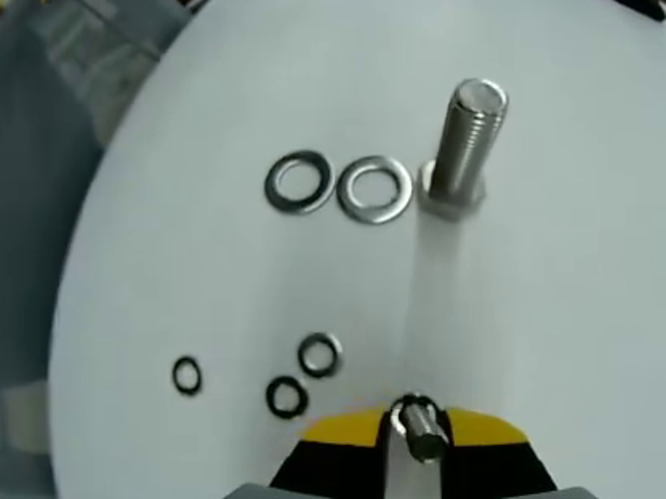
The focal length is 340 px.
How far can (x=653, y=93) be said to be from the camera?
15.8cm

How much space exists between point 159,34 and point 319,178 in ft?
0.828

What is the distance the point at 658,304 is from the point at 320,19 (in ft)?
0.954

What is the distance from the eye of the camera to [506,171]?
0.150 meters

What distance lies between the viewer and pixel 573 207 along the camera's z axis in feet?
0.455

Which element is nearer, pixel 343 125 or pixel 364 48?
pixel 343 125

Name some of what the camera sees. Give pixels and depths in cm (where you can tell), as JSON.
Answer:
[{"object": "large bolt", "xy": [463, 149], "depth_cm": 10.7}, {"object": "small bolt", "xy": [423, 426]}]

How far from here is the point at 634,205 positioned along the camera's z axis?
0.436ft

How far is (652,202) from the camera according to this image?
13.1 cm

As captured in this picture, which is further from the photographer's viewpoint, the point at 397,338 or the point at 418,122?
the point at 418,122

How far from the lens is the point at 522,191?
0.145 m

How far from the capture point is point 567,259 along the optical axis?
0.130m

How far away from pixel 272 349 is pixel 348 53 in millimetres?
181

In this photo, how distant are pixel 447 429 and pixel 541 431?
60 millimetres

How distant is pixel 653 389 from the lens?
10.0 centimetres

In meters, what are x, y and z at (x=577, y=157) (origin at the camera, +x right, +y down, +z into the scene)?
(0.132, -0.054, 0.148)

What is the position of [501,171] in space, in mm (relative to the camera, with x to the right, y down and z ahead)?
(82, -40, 151)
